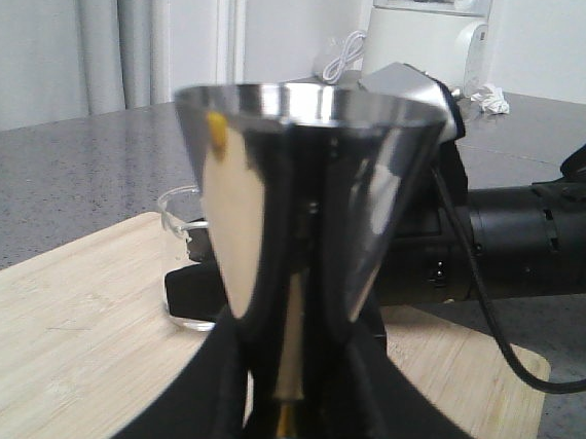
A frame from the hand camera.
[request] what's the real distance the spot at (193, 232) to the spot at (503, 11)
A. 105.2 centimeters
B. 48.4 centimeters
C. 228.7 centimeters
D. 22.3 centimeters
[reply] A
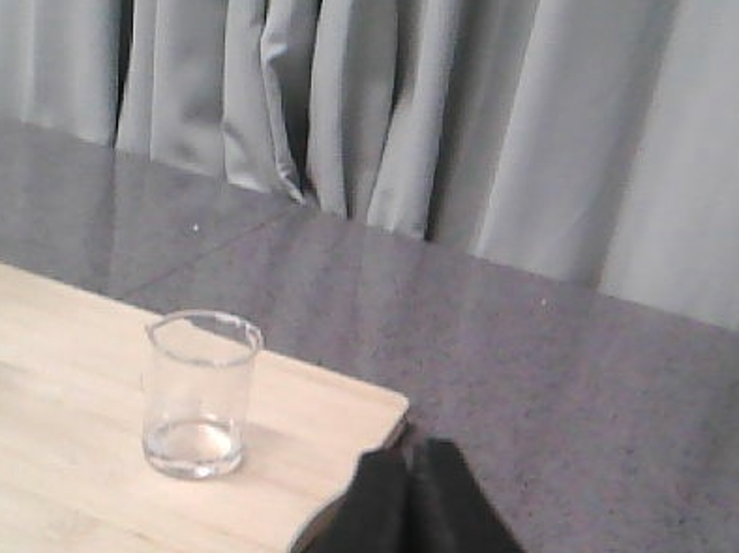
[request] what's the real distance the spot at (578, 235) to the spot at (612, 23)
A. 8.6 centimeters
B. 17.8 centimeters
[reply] B
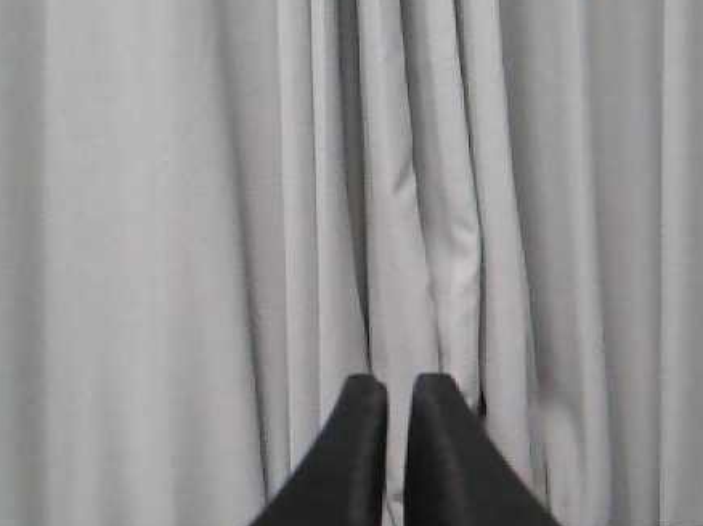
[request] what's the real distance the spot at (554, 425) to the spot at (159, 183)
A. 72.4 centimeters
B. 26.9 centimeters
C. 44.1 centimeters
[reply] C
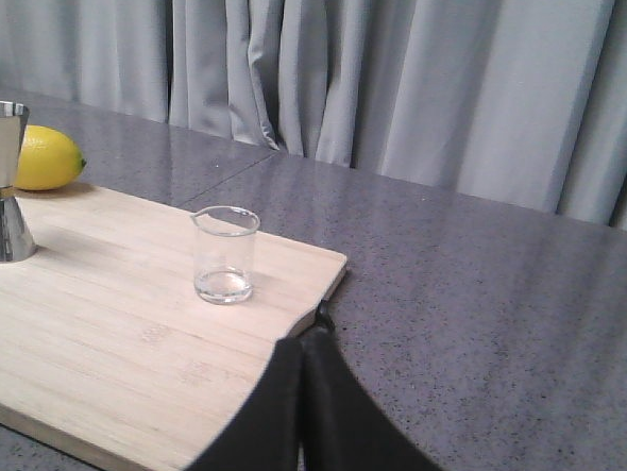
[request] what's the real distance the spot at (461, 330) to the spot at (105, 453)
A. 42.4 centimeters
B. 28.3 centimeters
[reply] B
